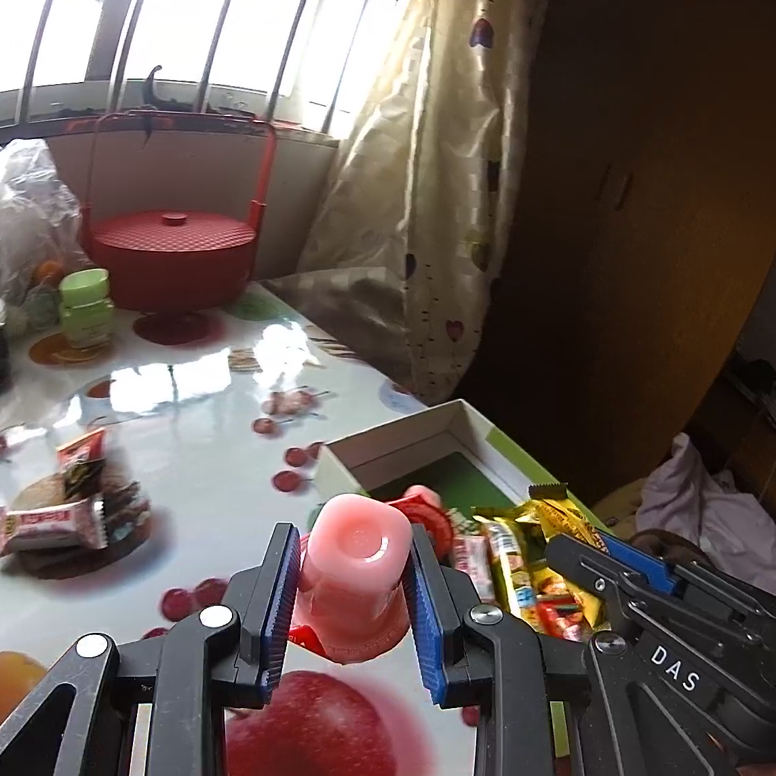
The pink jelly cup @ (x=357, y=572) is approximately 25 mm in width.
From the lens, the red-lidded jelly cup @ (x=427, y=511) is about 229 mm away.
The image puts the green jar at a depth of 318 mm.
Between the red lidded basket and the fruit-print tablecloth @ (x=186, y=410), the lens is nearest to the fruit-print tablecloth.
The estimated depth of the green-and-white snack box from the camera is 340 mm.
